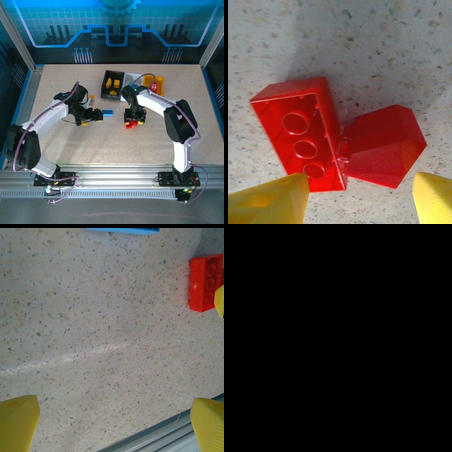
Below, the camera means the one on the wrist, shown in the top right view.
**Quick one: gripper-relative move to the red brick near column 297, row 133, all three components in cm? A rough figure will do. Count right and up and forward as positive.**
-3, 3, 1

